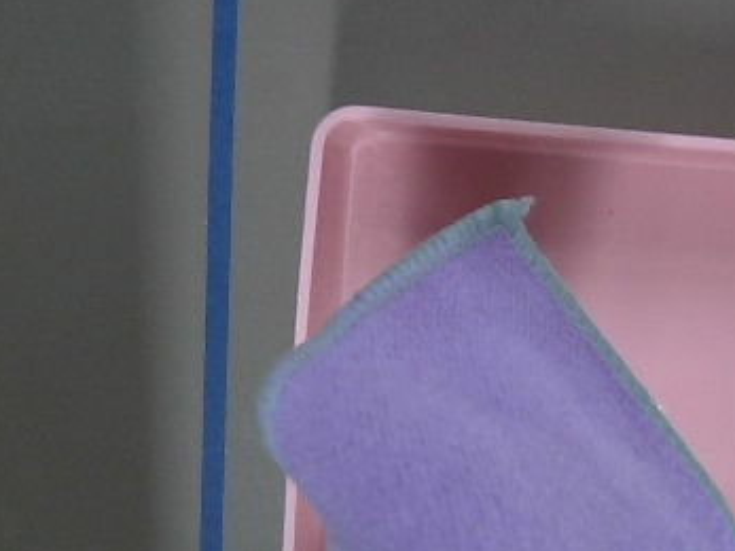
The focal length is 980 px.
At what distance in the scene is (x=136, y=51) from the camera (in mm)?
426

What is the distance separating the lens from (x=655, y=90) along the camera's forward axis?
425 millimetres

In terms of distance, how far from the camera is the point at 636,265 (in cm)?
43.4

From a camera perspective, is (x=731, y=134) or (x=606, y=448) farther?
(x=731, y=134)

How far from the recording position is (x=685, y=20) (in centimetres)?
42.0

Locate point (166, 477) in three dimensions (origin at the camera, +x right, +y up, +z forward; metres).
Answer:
(-0.091, -0.093, 0.455)

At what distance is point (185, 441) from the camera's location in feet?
1.483

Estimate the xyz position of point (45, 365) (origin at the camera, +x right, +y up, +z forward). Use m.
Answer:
(-0.141, -0.040, 0.447)

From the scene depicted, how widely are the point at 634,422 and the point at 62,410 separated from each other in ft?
0.984

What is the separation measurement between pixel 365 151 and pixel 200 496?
0.575 ft

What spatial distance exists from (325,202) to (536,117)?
0.405ft

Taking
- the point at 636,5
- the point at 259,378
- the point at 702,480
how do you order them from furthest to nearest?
the point at 259,378 → the point at 636,5 → the point at 702,480

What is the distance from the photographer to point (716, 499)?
213 mm

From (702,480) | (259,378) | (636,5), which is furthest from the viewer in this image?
(259,378)

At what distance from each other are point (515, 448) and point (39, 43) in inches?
11.80

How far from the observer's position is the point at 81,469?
454 mm

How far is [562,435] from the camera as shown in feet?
0.728

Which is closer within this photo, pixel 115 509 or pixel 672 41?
pixel 672 41

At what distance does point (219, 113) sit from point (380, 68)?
7.1 cm

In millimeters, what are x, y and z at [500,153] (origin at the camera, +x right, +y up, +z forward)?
(58, 53, 427)

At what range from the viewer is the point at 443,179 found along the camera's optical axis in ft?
1.409

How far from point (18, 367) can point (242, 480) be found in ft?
0.360

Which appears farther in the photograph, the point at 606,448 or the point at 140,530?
the point at 140,530
